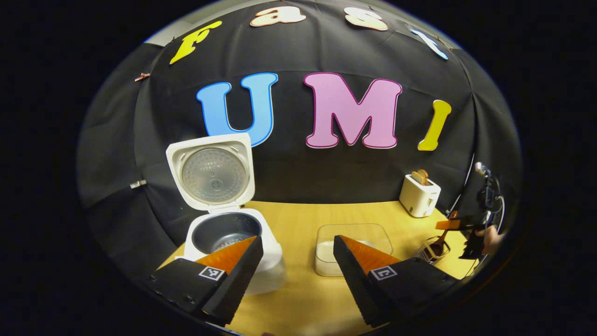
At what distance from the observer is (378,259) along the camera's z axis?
82 millimetres

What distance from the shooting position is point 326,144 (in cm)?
52.3

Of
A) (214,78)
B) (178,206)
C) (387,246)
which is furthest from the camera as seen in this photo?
(178,206)

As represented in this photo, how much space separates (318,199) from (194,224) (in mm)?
536

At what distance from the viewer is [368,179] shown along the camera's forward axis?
60.5 centimetres

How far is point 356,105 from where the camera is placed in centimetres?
42.7

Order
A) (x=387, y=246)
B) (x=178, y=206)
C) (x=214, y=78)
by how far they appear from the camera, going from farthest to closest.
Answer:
(x=178, y=206) > (x=214, y=78) > (x=387, y=246)

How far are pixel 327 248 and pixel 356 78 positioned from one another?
2.119 ft

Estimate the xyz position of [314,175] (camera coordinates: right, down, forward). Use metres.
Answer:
(0.069, 0.014, 0.614)

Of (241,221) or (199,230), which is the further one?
(241,221)

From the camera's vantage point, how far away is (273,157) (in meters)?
0.572

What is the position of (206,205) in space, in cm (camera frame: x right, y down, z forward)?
(-29.0, 11.8, 40.3)

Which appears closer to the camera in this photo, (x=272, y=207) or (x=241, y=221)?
(x=241, y=221)

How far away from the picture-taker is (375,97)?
1.313ft

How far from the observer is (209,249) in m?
0.329

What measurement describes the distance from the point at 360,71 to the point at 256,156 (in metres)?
0.536

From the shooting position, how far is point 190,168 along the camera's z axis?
0.332m

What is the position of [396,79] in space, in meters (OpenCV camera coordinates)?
(0.360, -0.388, 0.349)

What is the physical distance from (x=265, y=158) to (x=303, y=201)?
299 mm

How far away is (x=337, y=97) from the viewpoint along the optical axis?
16.57 inches

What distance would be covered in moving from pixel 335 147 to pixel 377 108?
9.09 inches

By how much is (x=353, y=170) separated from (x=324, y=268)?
17.04 inches

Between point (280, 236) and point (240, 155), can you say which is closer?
point (240, 155)
